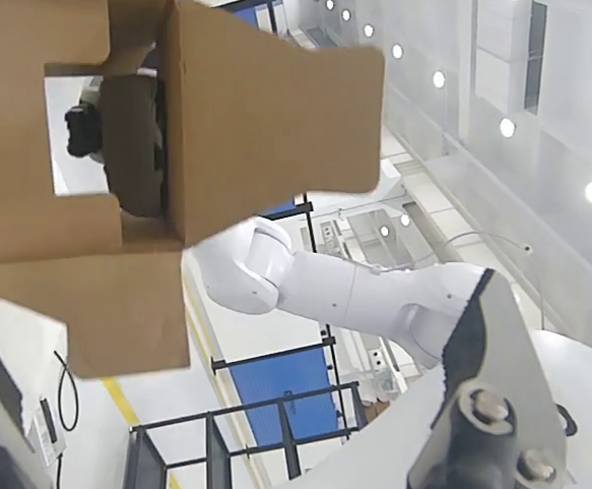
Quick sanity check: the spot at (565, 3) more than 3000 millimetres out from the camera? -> yes
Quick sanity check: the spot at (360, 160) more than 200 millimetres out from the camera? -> no
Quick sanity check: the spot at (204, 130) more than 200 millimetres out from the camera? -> no
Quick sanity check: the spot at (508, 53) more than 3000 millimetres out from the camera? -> yes
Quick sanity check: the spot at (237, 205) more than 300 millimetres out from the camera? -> no
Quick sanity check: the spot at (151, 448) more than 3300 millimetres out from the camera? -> no
